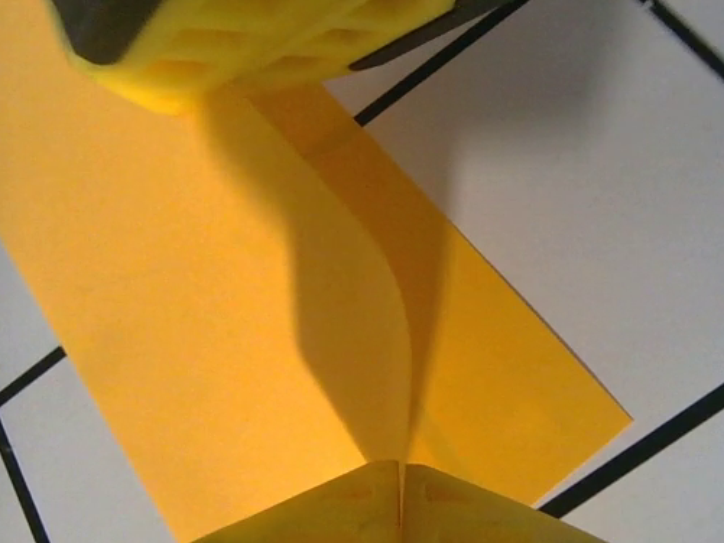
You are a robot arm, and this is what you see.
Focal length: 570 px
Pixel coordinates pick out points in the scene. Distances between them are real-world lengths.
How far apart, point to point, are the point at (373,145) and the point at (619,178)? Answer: 0.059 m
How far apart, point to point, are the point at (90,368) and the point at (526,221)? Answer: 0.119 m
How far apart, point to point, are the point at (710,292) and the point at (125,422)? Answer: 0.141 m
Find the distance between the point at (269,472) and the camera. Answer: 0.134 m
